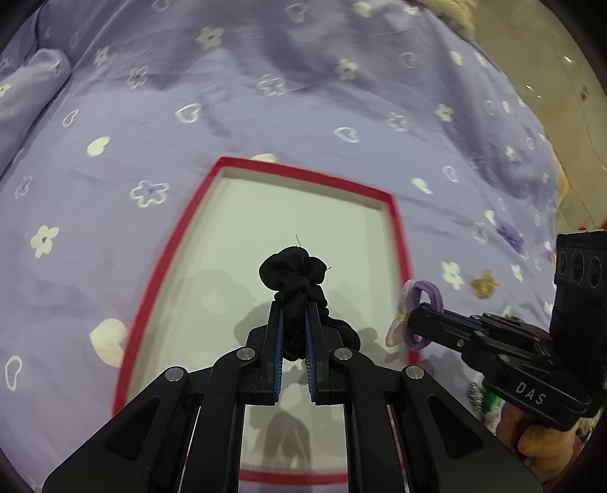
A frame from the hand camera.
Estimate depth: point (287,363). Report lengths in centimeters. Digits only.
16.3
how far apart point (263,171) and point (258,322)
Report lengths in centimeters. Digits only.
17.0
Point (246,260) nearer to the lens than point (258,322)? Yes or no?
No
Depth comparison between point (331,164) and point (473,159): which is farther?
point (473,159)
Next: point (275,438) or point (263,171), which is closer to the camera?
point (275,438)
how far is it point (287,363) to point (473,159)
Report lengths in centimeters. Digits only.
58.5
